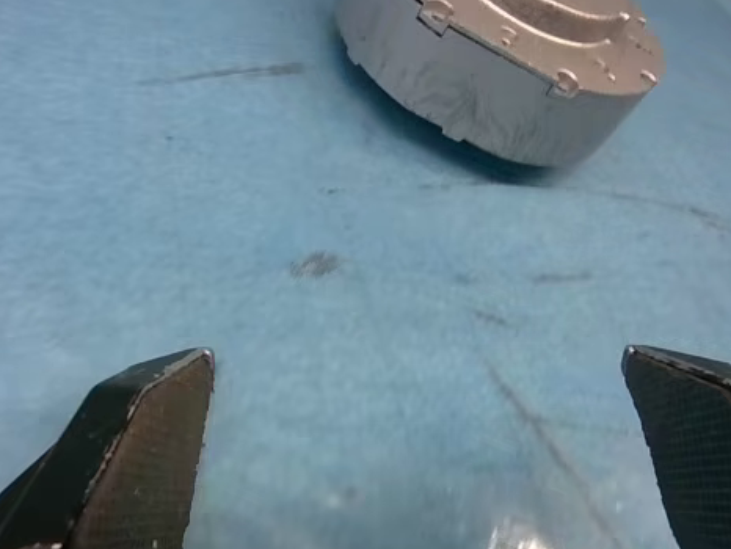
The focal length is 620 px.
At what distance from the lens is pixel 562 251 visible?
178mm

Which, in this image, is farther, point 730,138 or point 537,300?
point 730,138

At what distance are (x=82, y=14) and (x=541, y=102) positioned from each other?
0.120 m

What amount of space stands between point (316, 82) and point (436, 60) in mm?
42

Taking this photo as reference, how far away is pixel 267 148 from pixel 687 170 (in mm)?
175

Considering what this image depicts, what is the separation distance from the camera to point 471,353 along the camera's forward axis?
0.463 feet

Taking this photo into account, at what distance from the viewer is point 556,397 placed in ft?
0.470

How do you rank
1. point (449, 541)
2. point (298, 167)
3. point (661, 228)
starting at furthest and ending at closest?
1. point (661, 228)
2. point (298, 167)
3. point (449, 541)

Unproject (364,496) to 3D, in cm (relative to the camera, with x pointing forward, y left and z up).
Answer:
(11.1, 0.0, -4.1)

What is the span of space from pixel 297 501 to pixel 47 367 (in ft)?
0.160

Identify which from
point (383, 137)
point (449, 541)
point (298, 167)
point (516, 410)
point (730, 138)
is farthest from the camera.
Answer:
point (730, 138)

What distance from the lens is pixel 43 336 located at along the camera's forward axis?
0.349 ft

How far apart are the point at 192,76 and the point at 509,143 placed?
0.282 feet

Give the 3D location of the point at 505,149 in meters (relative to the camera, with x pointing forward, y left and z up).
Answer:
(0.171, -0.038, 0.034)

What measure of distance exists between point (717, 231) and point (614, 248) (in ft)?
0.203

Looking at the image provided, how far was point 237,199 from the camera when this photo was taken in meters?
0.143

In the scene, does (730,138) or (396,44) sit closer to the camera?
(396,44)

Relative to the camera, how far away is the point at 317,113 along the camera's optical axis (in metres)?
0.174

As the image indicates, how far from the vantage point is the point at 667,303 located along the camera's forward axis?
18.3 cm

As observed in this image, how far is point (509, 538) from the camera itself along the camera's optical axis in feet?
0.383

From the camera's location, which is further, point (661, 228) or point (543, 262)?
point (661, 228)

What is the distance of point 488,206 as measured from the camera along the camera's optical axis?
0.178m

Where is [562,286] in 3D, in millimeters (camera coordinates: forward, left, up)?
(169, -54, -3)
